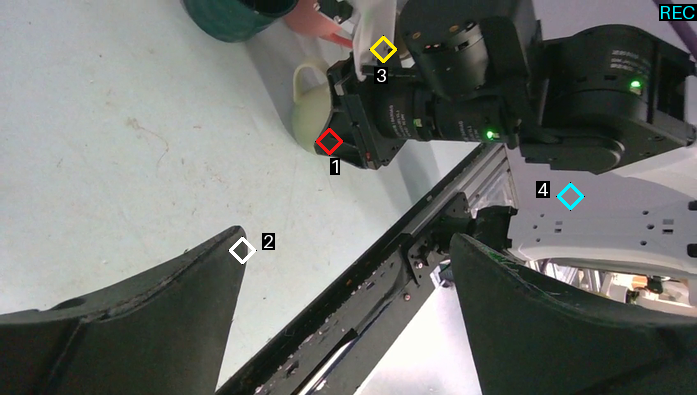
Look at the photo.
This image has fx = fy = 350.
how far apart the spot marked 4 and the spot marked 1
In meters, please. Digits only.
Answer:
0.620
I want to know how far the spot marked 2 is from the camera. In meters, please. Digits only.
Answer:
0.146
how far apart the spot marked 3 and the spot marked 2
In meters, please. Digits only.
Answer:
0.215
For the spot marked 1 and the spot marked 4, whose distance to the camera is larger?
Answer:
spot marked 4
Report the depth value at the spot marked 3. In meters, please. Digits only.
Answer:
0.289
